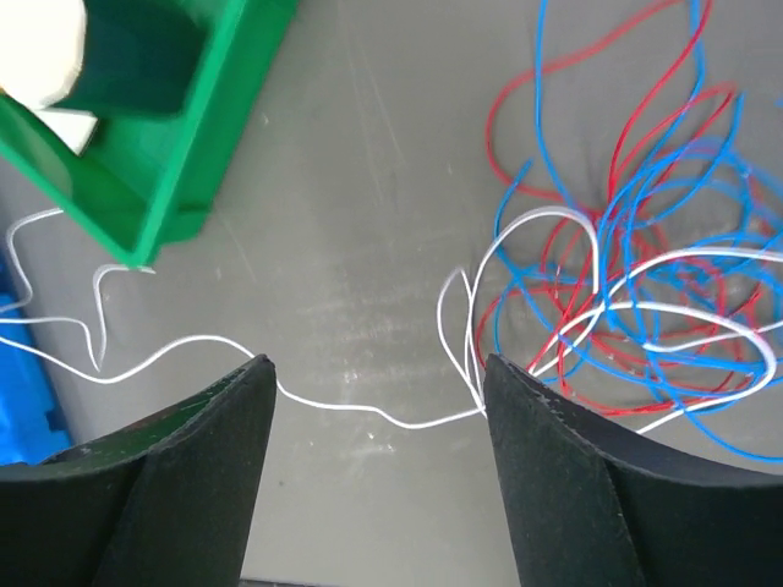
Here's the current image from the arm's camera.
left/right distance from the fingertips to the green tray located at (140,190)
7.9 inches to the left
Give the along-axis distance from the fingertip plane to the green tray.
9.4 inches
